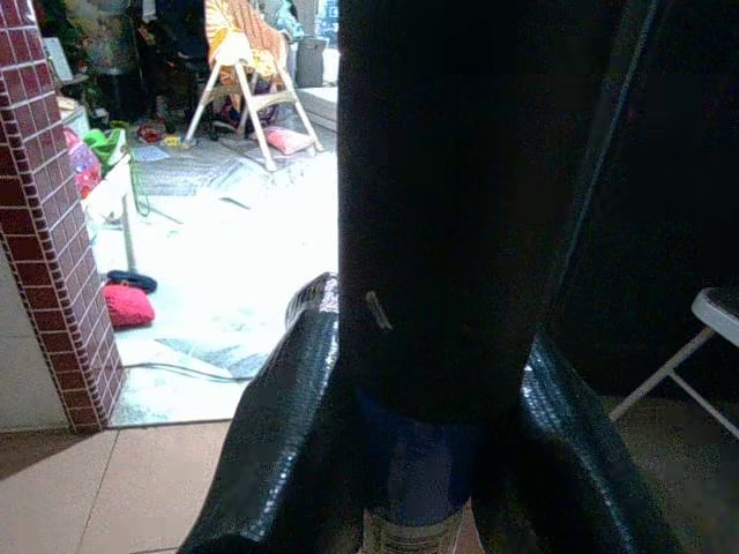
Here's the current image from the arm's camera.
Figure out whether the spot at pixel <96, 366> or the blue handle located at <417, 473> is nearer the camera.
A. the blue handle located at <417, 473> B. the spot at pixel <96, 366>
A.
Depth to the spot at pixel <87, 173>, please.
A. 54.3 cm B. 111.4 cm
B.
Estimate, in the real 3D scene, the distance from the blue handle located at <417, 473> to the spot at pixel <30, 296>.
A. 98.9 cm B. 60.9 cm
A.
